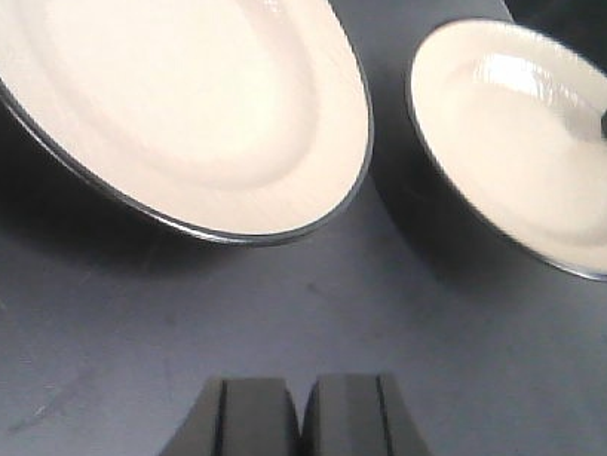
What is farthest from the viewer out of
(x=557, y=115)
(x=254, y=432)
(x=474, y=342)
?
(x=557, y=115)

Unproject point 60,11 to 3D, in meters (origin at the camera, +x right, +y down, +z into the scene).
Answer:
(-0.104, -0.093, 0.318)

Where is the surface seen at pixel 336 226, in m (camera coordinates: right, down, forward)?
(0.019, -0.001, 0.435)

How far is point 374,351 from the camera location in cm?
40.9

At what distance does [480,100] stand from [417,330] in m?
0.183

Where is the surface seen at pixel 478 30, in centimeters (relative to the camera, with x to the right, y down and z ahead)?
(12.5, -14.1, 52.9)

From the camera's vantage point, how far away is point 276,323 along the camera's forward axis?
37.6 centimetres

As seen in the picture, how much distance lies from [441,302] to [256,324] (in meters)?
0.147

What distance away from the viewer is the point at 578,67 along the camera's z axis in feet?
1.881

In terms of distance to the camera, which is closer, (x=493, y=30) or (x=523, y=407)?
(x=523, y=407)

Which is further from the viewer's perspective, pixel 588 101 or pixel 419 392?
pixel 588 101

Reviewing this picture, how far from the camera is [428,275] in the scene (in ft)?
1.533

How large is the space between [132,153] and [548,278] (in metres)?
0.362

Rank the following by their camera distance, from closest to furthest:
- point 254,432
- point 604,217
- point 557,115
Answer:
point 254,432, point 604,217, point 557,115

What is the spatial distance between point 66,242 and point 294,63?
0.157m

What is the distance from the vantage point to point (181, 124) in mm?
335

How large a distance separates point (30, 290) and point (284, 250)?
5.67 inches

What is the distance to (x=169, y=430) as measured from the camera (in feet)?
1.021

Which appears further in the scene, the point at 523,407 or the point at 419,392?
the point at 523,407

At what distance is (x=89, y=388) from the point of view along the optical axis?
29.8cm

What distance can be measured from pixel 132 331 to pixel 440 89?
27.8 centimetres

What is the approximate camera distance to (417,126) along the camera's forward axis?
0.452 metres

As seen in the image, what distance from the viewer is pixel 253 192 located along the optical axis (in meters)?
0.326
